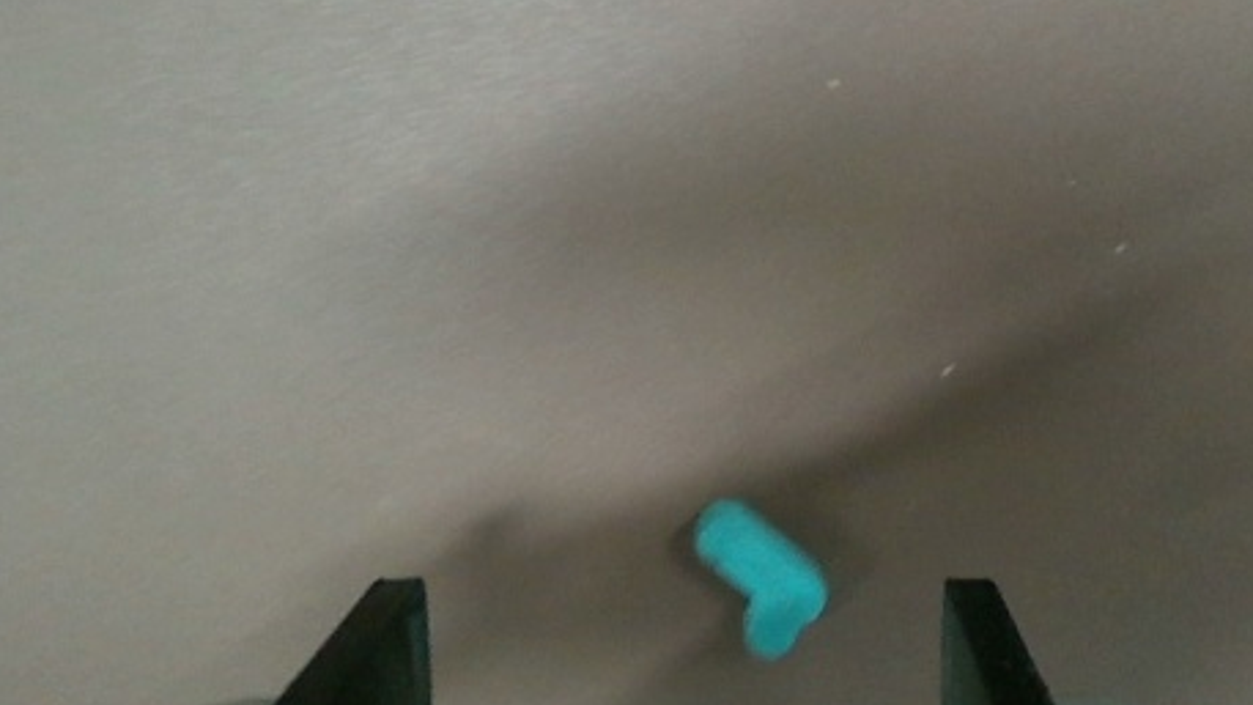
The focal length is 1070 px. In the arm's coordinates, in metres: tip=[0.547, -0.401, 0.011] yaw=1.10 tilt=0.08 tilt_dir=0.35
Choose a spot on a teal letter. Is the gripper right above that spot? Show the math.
Teal letter: at (758, 574)
Spot straight below the gripper: (685, 551)
Offset right in the picture: about 0.012 m
Offset up in the picture: about -0.002 m
Picture right, in the arm's axes = (cos(yaw), sin(yaw)) = (cos(1.10), sin(1.10)) = (0.454, 0.891)
Picture up, in the arm's axes = (-sin(yaw), cos(yaw)) = (-0.891, 0.454)
Move = offset right * picture right + offset up * picture up = 0.012 * (0.454, 0.891) + (-0.002) * (-0.891, 0.454) = (0.007, 0.010) m
New position = tip + move = (0.547, -0.401) + (0.007, 0.010) = (0.554, -0.391) m
Length of the move = sqrt(0.007^2 + 0.010^2) = 0.012 m
Lined up (within 0.02 m)? 0.012 < 0.02, so yes
